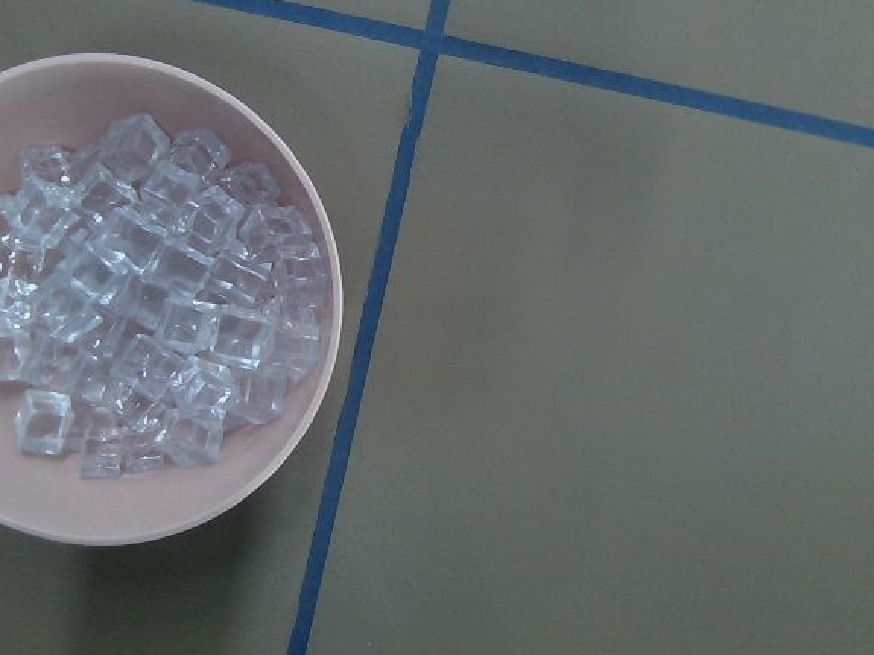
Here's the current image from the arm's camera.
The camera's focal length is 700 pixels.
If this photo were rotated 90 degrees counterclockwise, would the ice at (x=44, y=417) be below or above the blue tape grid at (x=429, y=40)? below
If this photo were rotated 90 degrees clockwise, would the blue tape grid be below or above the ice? below
